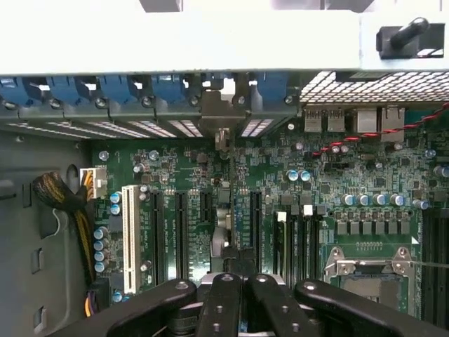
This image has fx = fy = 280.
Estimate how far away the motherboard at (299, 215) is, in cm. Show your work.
Physical span ≈ 27.6 cm
Edge pixels: (95, 206), (424, 221)
Span in pixels = √((424 - 95)² + (221 - 206)²) = 329 px
Distance = focal length × physical span / span in pixels = 280 × 27.6 / 329 = 23.5 cm
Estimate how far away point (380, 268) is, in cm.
22.7
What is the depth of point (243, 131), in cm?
18.3
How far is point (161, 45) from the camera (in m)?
0.078
